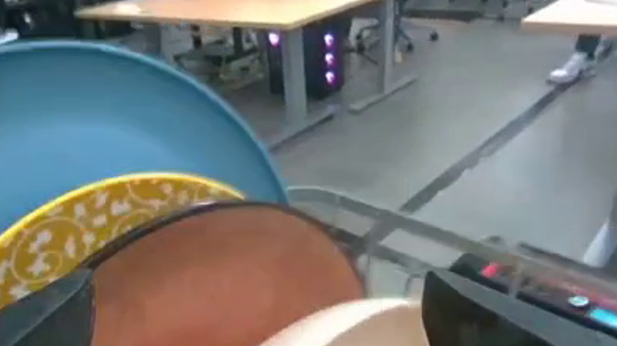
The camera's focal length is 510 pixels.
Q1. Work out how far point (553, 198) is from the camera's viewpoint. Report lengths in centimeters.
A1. That's 217.1 centimeters.

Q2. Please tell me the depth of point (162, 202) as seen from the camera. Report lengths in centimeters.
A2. Somewhere near 22.0 centimeters.

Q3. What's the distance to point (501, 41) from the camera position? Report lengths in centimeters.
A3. Roughly 415.8 centimeters.

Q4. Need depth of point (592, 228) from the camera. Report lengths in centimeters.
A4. Somewhere near 197.3 centimeters.

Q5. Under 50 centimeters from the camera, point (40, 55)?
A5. yes

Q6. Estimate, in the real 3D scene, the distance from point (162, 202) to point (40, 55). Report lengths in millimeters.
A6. About 84 millimeters, straight-line.

